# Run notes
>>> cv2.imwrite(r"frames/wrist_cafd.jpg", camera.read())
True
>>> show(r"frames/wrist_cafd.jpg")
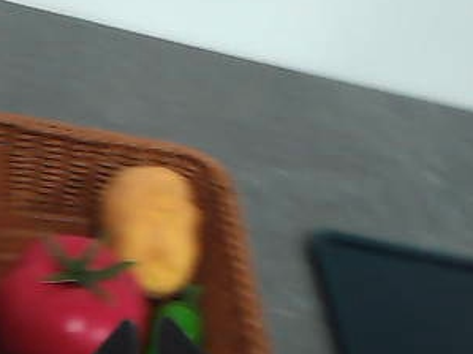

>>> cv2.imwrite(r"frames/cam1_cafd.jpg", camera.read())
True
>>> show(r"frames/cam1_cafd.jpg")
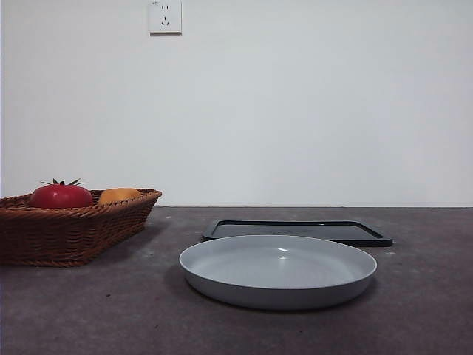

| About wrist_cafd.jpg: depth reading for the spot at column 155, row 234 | 431 mm |
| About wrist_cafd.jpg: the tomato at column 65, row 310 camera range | 344 mm |
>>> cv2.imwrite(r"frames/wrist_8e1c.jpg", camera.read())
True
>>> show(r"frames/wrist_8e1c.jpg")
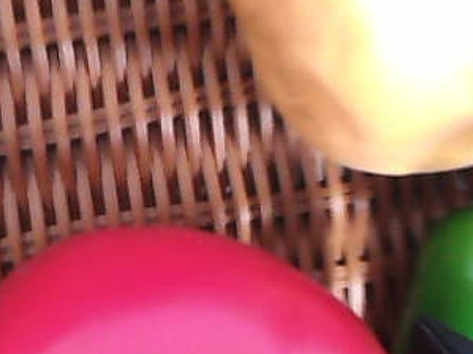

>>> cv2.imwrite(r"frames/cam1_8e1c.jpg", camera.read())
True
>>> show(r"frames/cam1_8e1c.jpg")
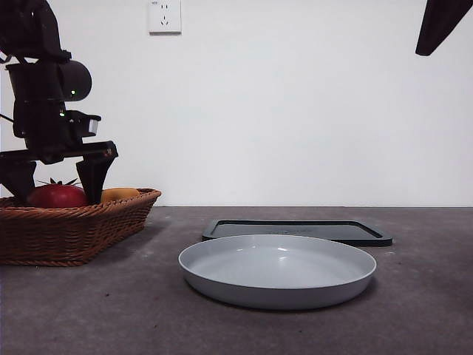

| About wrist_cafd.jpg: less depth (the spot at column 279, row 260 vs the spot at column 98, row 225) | the spot at column 98, row 225 |
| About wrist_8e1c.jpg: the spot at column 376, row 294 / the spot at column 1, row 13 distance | 103 mm |
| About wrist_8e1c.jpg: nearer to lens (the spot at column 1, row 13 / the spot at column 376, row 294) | the spot at column 1, row 13 |
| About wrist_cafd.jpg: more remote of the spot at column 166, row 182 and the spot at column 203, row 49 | the spot at column 203, row 49 |
